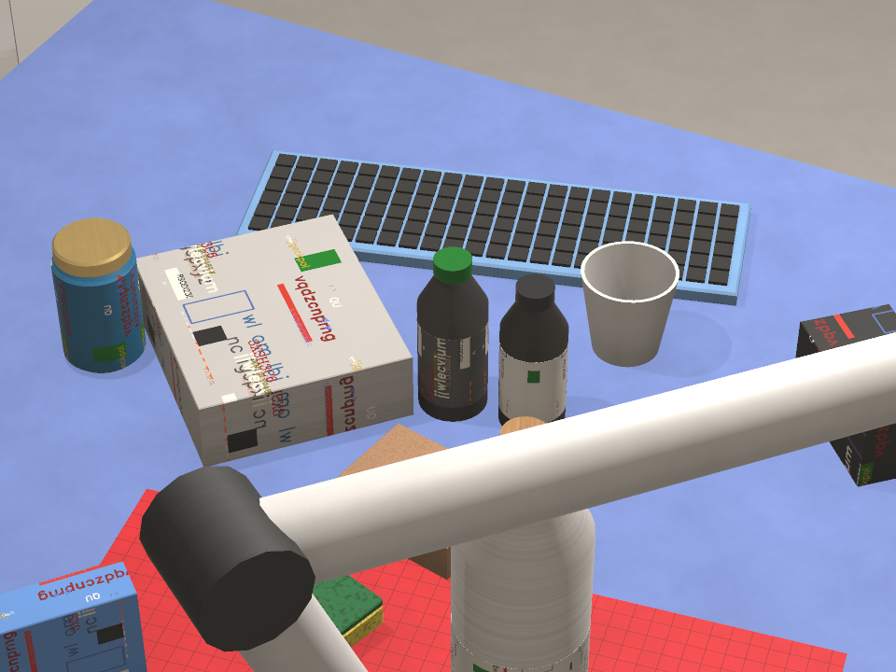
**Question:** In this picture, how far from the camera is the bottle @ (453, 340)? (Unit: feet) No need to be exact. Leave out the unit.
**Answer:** 6

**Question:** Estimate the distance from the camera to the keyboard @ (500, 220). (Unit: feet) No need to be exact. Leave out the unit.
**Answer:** 6

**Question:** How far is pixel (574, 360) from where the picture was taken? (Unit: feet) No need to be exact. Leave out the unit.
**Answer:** 6

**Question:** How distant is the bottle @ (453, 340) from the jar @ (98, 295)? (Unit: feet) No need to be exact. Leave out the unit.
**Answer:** 1

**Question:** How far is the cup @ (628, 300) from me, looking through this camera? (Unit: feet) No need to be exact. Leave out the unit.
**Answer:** 6

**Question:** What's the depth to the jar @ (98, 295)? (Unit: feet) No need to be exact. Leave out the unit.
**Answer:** 6

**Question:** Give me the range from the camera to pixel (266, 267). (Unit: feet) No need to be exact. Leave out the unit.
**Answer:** 6

